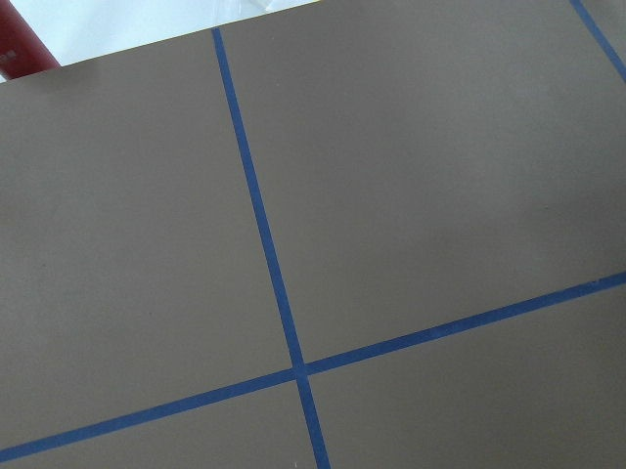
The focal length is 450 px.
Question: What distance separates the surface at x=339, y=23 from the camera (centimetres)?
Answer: ~51.6 centimetres

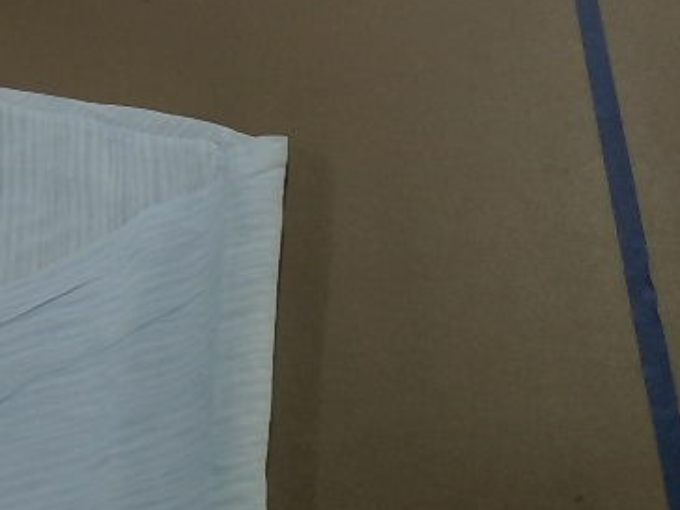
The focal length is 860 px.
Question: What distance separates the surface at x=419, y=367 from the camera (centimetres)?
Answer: ~32.8 centimetres

